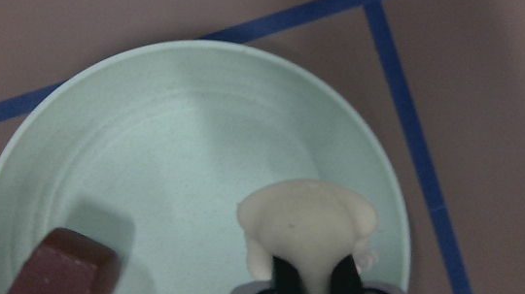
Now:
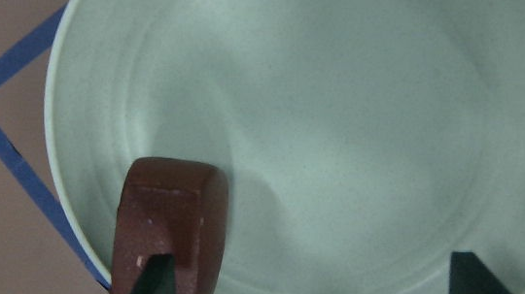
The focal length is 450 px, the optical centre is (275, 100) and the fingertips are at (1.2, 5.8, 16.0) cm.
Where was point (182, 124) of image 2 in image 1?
[99, 212]
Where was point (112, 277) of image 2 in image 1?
out of view
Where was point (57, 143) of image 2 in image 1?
out of view
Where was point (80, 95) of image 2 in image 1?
[25, 167]
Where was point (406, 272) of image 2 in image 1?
out of view
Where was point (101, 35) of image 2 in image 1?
[61, 124]
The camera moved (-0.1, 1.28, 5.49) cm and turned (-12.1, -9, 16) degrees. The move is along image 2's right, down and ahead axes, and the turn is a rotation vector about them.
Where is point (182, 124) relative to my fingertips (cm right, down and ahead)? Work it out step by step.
In image 1: (99, 212)
Lens distortion: small
Without the rotation = (99, 212) rotated by (12.1, 9, -16) degrees = (202, 144)
Shift in x = 202 - 182 = 20 px
Pixels from centre = 202 - 275 = -73 px
Depth = (focal length * move right - pixels from centre * move ahead) / shift = (450 * (-0.1) - (-73) * 5.49) / 20 = (-45 - (-400.77)) / 20 = 355.77 / 20 = 17.8 cm
Right of the camera = (x - centre x) * depth / focal length = (182 - 275) * 17.8 / 450 = -3.7 cm
Down from the camera = (y - centre y) * depth / focal length = (124 - 100) * 17.8 / 450 = 0.9 cm
From the fingertips = (right, down, depth) - fingertips = (-3.7, 0.9, 17.8) - (1.2, 5.8, 16.0) = (-4.9, -4.9, 1.8) cm
Between the fingers? no
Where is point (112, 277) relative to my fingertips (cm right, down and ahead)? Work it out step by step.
In image 1: out of view, so can't triangulate
Depth by eye: about 16.1 cm
Right of the camera = (x - centre x) * depth / focal length = (112 - 275) * 16.1 / 450 = -5.8 cm
Down from the camera = (y - centre y) * depth / focal length = (277 - 100) * 16.1 / 450 = 6.3 cm
From the fingertips = (right, down, depth) - fingertips = (-5.8, 6.3, 16.1) - (1.2, 5.8, 16.0) = (-7.0, 0.5, 0.1) cm
Between the fingers? no
